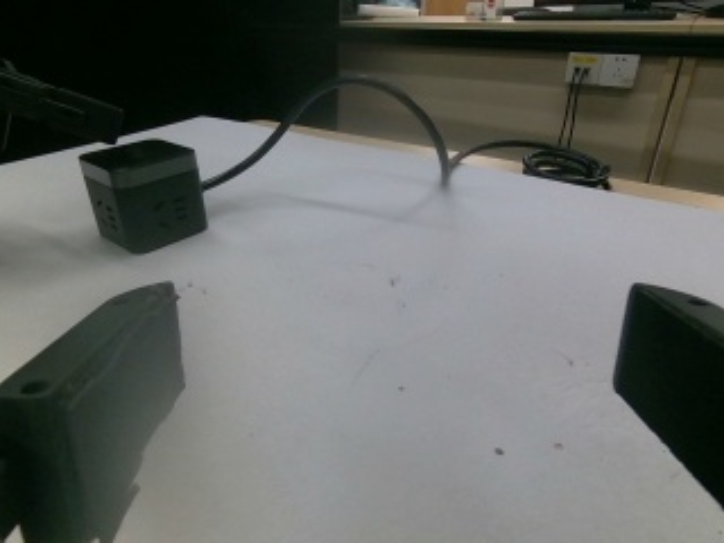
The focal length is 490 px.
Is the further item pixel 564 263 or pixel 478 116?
pixel 478 116

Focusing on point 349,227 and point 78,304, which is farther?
point 349,227

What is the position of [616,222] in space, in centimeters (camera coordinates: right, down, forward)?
(17.6, -3.4, 34.2)

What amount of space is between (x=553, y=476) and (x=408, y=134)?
62.80 inches

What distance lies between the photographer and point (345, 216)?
361mm

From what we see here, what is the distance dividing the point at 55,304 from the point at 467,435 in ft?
0.742

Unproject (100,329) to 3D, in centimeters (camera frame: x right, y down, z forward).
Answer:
(-3.9, 0.9, 7.3)

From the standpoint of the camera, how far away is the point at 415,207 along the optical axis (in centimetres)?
37.5

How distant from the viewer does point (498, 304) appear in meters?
0.257

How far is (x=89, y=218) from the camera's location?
1.208ft

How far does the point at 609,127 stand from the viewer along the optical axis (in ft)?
4.419

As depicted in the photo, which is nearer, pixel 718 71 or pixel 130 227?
pixel 130 227

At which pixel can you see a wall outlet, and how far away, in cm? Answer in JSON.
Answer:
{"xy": [602, 69], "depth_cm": 127.4}

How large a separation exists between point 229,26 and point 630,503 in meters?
1.124

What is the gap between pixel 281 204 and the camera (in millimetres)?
384

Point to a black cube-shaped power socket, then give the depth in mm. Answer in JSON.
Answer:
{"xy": [143, 195], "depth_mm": 301}

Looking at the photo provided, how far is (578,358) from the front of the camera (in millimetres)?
218

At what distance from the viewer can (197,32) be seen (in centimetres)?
98.3

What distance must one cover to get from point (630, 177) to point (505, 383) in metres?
1.390
